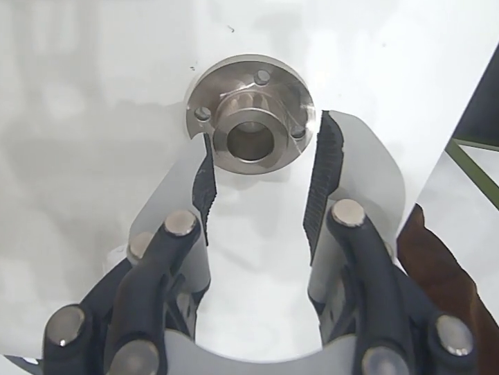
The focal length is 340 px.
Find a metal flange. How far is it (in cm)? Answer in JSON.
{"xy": [250, 136], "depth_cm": 13.0}
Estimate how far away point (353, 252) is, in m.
0.077
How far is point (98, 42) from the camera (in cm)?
13.0
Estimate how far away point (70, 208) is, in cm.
17.7
